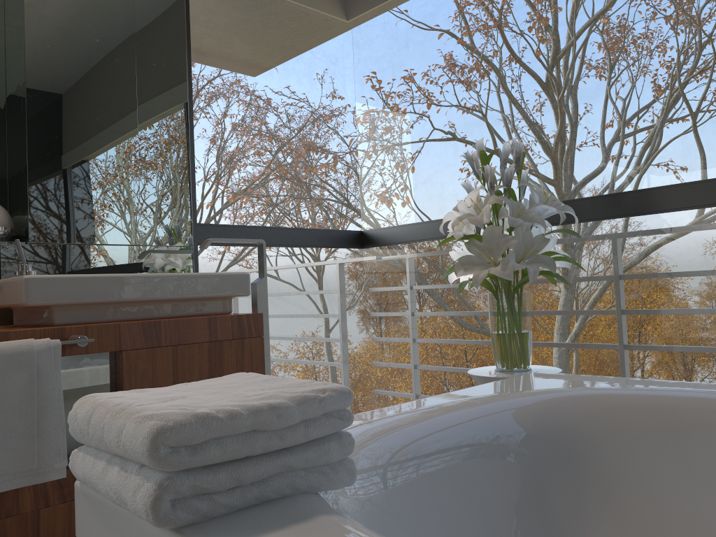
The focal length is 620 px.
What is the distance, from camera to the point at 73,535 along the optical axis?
67.2 inches

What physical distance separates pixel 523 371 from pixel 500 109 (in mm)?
16287

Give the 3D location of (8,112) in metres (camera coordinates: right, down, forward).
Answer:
(-1.28, -0.55, 2.26)

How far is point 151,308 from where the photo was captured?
6.63 feet

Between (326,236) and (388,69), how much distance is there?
325 cm

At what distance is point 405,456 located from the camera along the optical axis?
1.17m

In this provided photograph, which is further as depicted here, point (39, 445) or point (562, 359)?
point (562, 359)

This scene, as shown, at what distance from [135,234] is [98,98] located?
1.70 ft

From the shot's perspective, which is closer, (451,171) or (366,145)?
(451,171)

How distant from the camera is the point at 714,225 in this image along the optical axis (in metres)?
5.18

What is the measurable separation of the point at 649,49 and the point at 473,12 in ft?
49.0

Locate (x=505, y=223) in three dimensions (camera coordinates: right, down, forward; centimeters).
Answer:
(51, -13, 214)

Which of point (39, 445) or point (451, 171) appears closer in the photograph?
point (39, 445)

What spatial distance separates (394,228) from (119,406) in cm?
234

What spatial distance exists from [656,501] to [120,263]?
1893mm

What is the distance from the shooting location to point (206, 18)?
807cm

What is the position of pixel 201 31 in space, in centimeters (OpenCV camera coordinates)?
(-199, -295, 790)

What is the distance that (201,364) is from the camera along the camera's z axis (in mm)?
2010

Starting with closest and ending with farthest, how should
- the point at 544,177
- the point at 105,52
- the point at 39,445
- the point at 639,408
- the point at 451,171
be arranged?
the point at 639,408 < the point at 39,445 < the point at 105,52 < the point at 451,171 < the point at 544,177

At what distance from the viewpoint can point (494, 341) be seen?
80.5 inches

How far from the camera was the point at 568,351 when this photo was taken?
14.0 meters

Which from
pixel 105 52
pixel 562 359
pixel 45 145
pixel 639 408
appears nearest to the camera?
pixel 639 408

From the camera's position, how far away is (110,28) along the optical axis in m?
2.33
